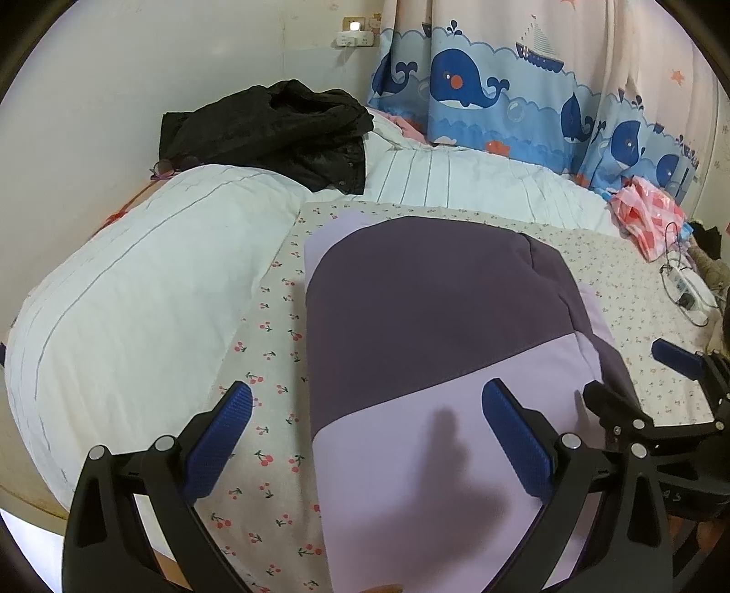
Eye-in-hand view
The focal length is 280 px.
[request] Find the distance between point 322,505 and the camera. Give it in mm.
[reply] 135 mm.
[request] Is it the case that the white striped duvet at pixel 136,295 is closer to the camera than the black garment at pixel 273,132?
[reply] Yes.
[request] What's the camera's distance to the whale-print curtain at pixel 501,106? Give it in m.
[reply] 0.736 m.
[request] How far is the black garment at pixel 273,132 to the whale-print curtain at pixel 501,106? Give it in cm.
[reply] 80.8 cm.
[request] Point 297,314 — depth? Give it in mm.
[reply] 351 mm.
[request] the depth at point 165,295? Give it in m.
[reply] 0.245 m.
